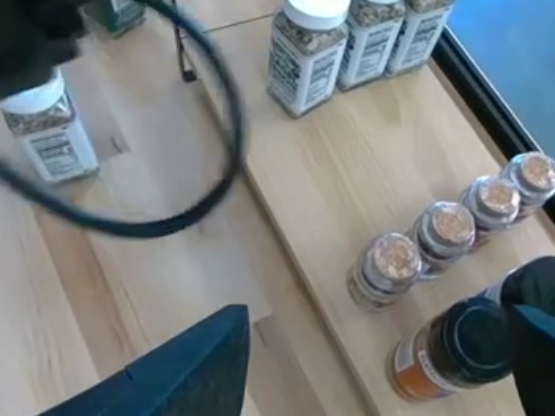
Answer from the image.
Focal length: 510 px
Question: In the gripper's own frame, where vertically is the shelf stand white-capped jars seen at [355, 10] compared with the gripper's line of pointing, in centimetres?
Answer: 8.1 centimeters up.

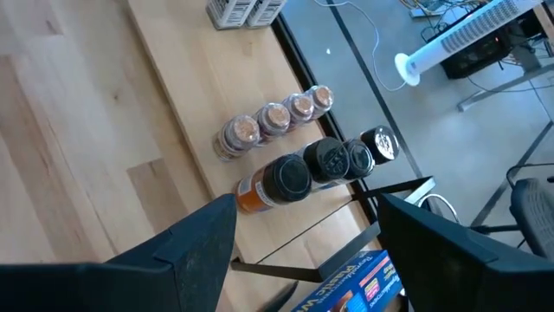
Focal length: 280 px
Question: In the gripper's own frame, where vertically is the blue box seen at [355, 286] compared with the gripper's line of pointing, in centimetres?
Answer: 23.5 centimeters down.

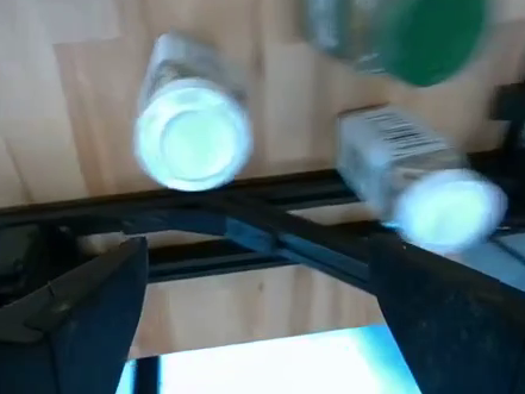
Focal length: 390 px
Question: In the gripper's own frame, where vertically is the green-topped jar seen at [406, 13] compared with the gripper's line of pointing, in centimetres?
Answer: 6.7 centimeters up.

